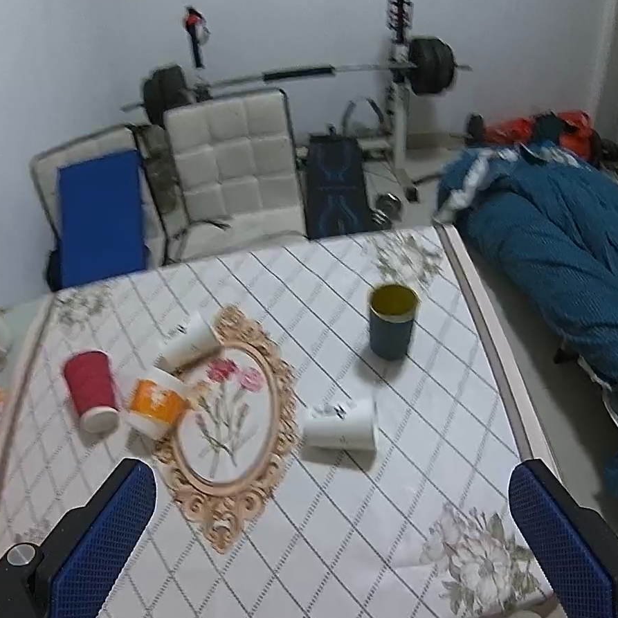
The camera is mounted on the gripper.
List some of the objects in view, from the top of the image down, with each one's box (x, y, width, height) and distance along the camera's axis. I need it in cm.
barbell: [122, 37, 349, 74]; 168.6 cm
white padded chair: [165, 89, 140, 171]; 128.5 cm
red plastic bag: [484, 111, 110, 50]; 197.3 cm
white padded chair: [29, 125, 137, 141]; 111.2 cm
blue board: [305, 135, 71, 104]; 186.0 cm
blue board: [58, 150, 88, 137]; 114.8 cm
dark green cup: [369, 284, 50, 76]; 61.4 cm
white paper cup: [156, 313, 66, 59]; 62.9 cm
red paper cup: [63, 351, 55, 84]; 57.6 cm
orange and white cup: [126, 367, 64, 75]; 54.8 cm
white paper cup: [302, 397, 74, 54]; 52.3 cm

